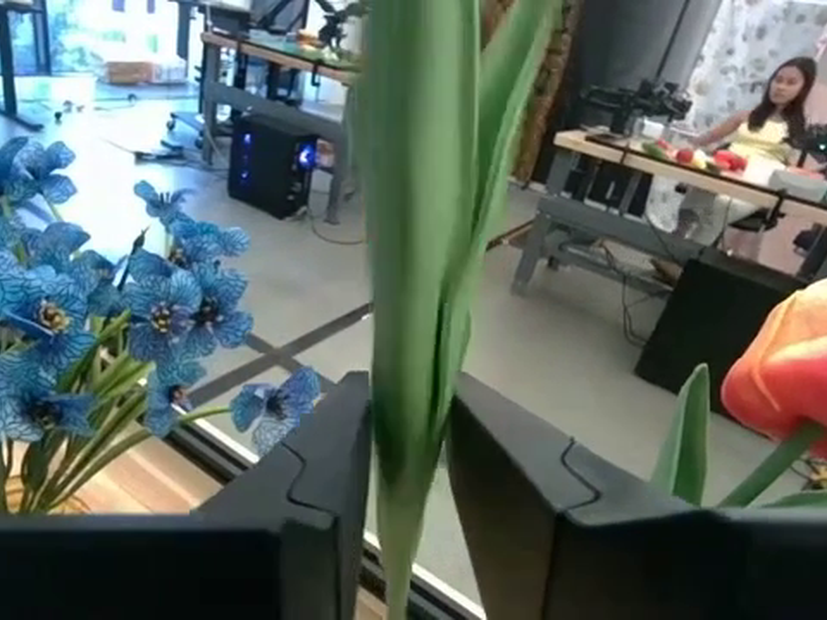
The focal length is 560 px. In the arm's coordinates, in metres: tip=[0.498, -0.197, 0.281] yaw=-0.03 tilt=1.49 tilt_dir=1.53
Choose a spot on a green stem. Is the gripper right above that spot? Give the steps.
Green stem: pixel (807, 436)
Going straight down, the gripper lands at: (419, 399)
Offset right in the image ≈ 0.090 m
Offset up in the image ≈ 0.010 m, ignoring height (the point only appears below the landing spot because of the viewpoint)
Image right, in the arm's axes = (cos(yaw), sin(yaw)) = (cos(-0.03), sin(-0.03)) = (1.000, -0.030)
Image up, in the arm's axes = (-sin(yaw), cos(yaw)) = (0.030, 1.000)
Move = offset right · image right + offset up · image up = 0.090 · (1.000, -0.030) + 0.010 · (0.030, 1.000) = (0.090, 0.007) m
Goal = tip + move = (0.498, -0.197) + (0.090, 0.007) = (0.588, -0.190) m
Length of the move = √(0.090² + 0.007²) = 0.090 m
Lined up (within 0.02 m)? 0.090 ≥ 0.02, so no
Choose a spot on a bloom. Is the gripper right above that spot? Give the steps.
Bloom: pixel (167, 396)
Going straight down, the gripper lands at: (419, 399)
Offset right in the image ≈ -0.082 m
Offset up in the image ≈ 0.107 m
Image right, in the arm's axes = (cos(yaw), sin(yaw)) = (cos(-0.03), sin(-0.03)) = (1.000, -0.030)
Image up, in the arm's axes = (-sin(yaw), cos(yaw)) = (0.030, 1.000)
Move = offset right · image right + offset up · image up = -0.082 · (1.000, -0.030) + 0.107 · (0.030, 1.000) = (-0.079, 0.109) m
Goal = tip + move = (0.498, -0.197) + (-0.079, 0.109) = (0.419, -0.088) m
Length of the move = √((-0.079)² + 0.109²) = 0.135 m
Lined up (within 0.02 m)? 0.135 ≥ 0.02, so no
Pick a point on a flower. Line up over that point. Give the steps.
Flower: pixel (826, 371)
Going straight down, the gripper lands at: (419, 399)
Offset right in the image ≈ 0.086 m
Offset up in the image ≈ 0.010 m
Image right, in the arm's axes = (cos(yaw), sin(yaw)) = (cos(-0.03), sin(-0.03)) = (1.000, -0.030)
Image up, in the arm's axes = (-sin(yaw), cos(yaw)) = (0.030, 1.000)
Move = offset right · image right + offset up · image up = 0.086 · (1.000, -0.030) + 0.010 · (0.030, 1.000) = (0.086, 0.007) m
Goal = tip + move = (0.498, -0.197) + (0.086, 0.007) = (0.584, -0.190) m
Length of the move = √(0.086² + 0.007²) = 0.086 m
Lined up to begin with (within 0.02 m)? 0.086 ≥ 0.02, so no
